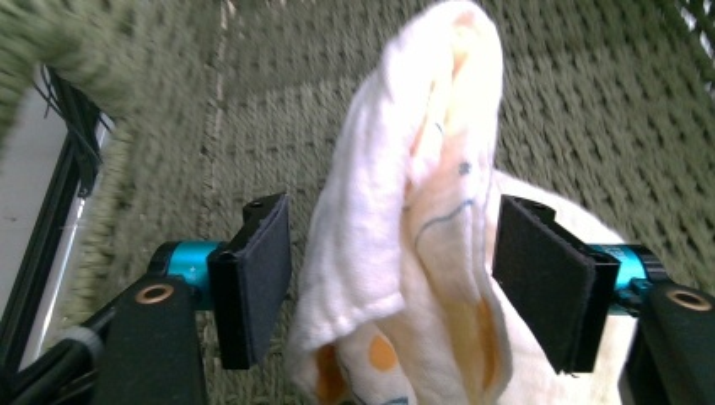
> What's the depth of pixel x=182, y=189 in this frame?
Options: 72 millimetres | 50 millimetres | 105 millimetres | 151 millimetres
151 millimetres
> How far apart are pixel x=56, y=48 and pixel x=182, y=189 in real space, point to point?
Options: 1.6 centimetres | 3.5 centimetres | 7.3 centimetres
7.3 centimetres
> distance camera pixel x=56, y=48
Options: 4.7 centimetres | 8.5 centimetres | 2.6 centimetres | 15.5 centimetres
8.5 centimetres
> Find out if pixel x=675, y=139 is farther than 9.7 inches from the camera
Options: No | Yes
No
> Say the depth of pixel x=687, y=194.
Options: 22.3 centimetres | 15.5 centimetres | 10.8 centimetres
15.5 centimetres
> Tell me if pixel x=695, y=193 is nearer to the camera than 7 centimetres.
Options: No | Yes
No
